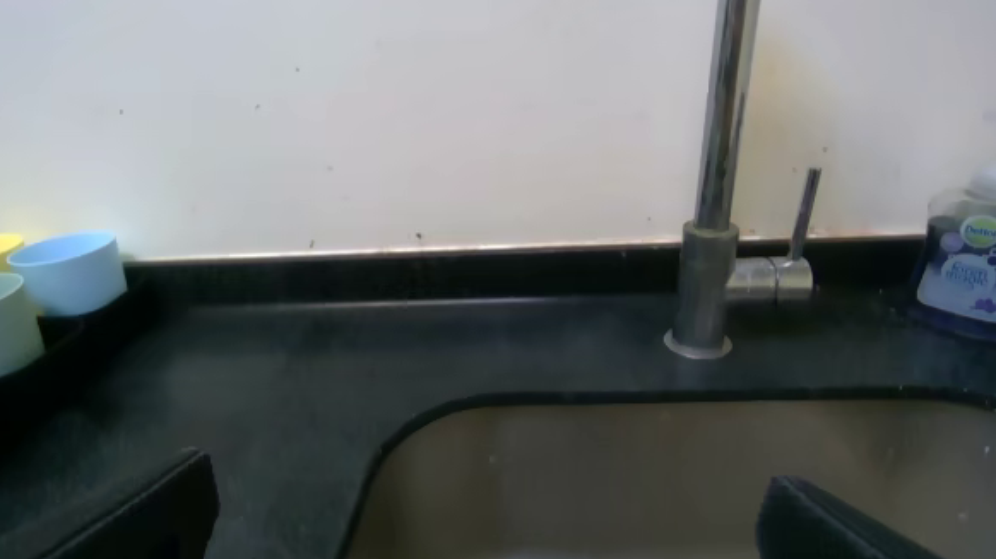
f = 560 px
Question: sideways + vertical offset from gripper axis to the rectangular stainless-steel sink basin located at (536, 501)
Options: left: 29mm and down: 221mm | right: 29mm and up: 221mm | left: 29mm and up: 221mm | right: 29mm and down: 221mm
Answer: right: 29mm and down: 221mm

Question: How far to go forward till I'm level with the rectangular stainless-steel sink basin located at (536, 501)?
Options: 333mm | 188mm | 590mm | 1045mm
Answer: 188mm

